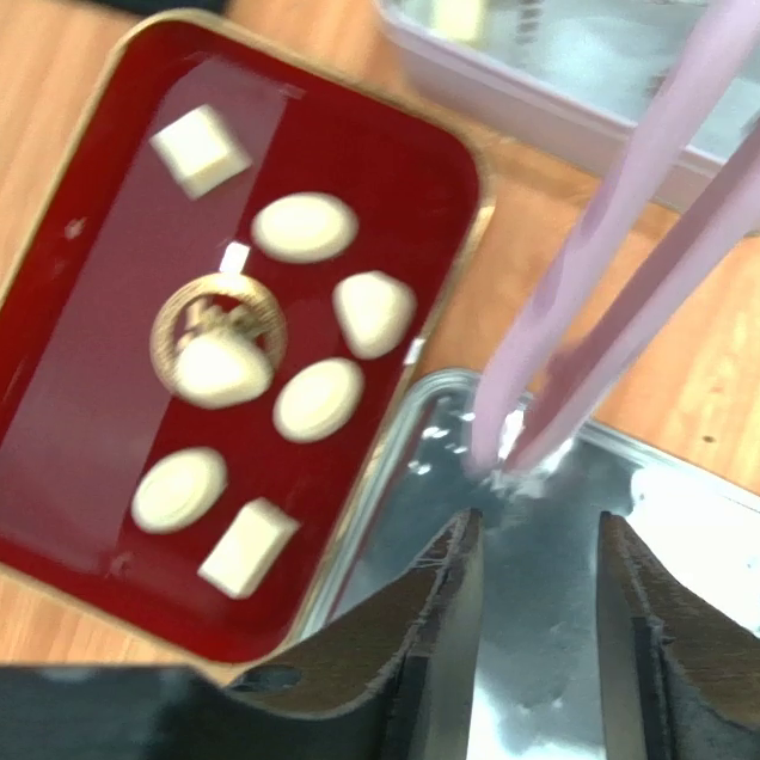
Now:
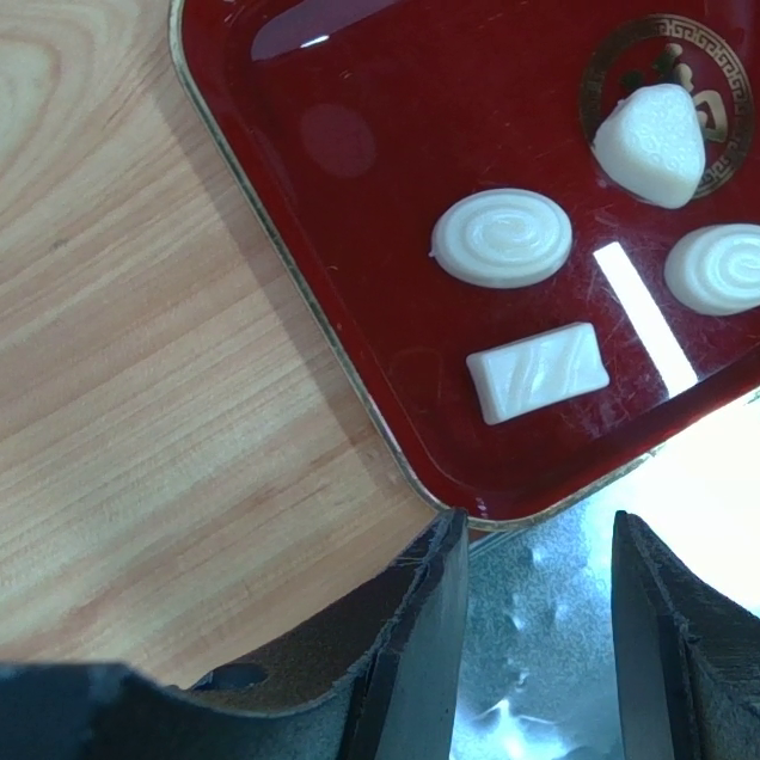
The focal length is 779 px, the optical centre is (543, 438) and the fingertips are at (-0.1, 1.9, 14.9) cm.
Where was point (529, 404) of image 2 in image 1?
[254, 570]
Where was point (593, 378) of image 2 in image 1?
[286, 525]
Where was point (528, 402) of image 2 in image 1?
[252, 569]
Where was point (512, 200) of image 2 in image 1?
[165, 467]
